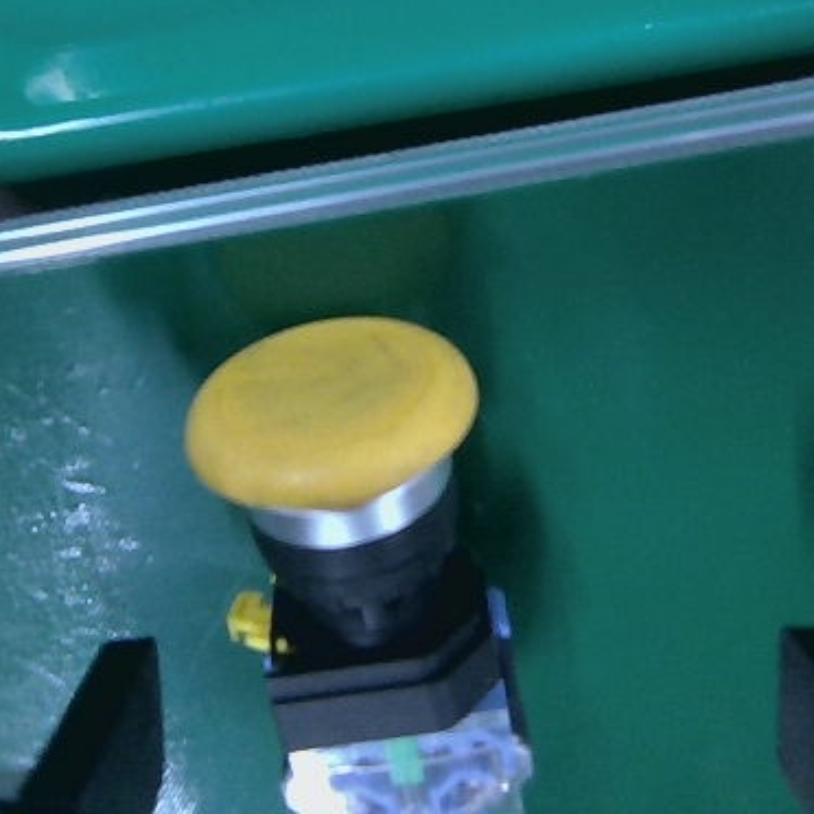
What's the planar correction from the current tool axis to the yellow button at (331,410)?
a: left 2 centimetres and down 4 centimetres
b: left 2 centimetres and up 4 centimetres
b
